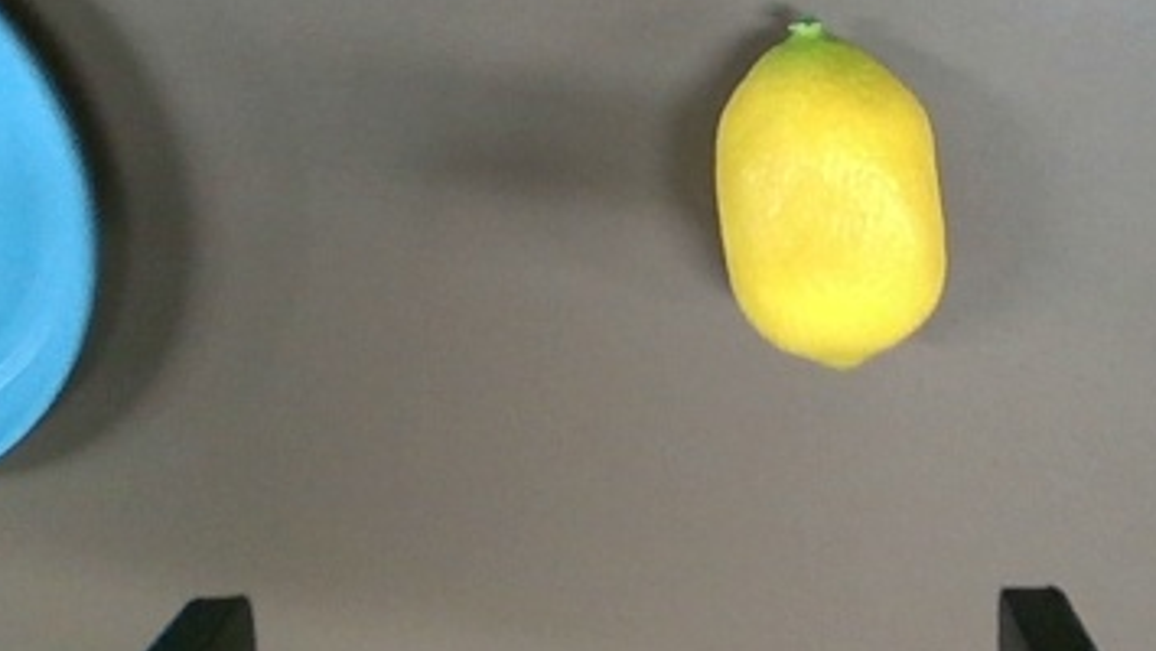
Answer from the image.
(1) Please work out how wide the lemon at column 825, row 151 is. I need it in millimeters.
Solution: ~56 mm
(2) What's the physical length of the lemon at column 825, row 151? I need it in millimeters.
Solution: ~91 mm
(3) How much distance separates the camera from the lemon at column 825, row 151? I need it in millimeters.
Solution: ~308 mm
